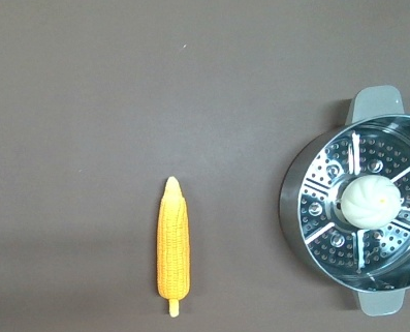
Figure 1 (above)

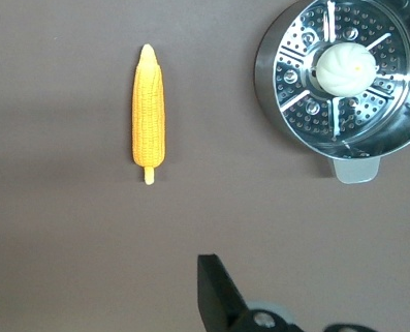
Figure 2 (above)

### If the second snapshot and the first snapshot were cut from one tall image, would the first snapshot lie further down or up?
up

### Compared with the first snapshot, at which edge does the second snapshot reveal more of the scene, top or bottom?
bottom

